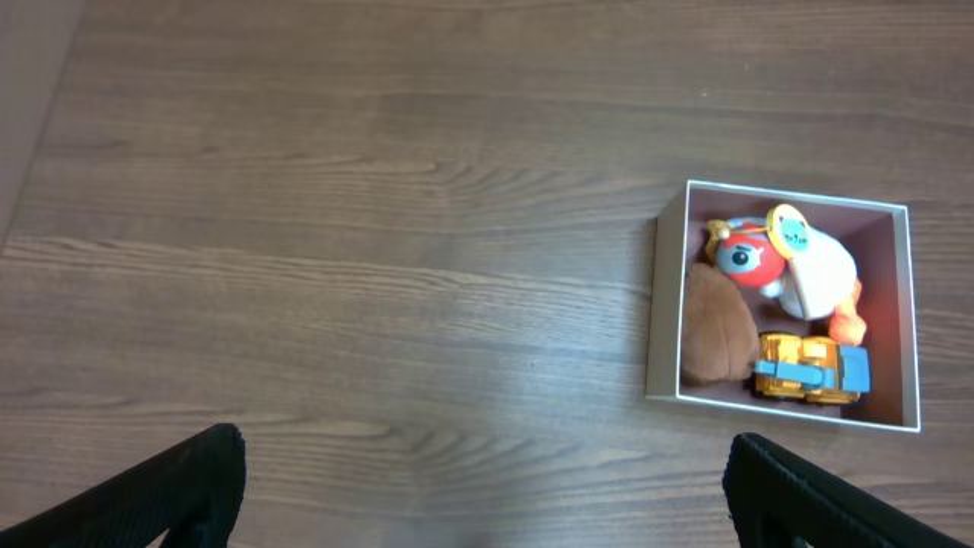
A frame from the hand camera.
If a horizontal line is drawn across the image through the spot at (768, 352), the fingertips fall below it.
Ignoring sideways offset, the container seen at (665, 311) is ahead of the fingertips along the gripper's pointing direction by 13 inches.
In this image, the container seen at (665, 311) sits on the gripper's right.
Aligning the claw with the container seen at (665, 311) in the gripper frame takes 6 inches to the right and 6 inches down.
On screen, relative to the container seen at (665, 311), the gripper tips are lower.
